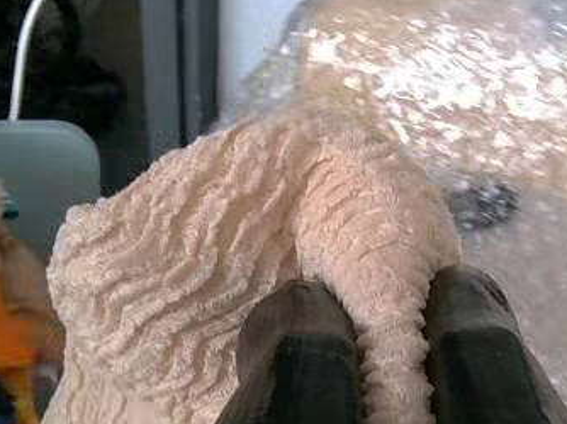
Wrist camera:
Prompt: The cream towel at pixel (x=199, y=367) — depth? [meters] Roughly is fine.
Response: The camera is 0.11 meters from the cream towel at pixel (x=199, y=367).

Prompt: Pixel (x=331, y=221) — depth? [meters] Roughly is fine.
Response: The camera is 0.10 meters from pixel (x=331, y=221).

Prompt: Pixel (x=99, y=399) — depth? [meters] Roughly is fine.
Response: The camera is 0.12 meters from pixel (x=99, y=399).

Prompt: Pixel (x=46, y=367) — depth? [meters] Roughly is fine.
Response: The camera is 0.44 meters from pixel (x=46, y=367).

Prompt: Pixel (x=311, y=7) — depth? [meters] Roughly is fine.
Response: The camera is 0.32 meters from pixel (x=311, y=7).

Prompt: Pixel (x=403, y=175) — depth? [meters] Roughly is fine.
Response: The camera is 0.10 meters from pixel (x=403, y=175).

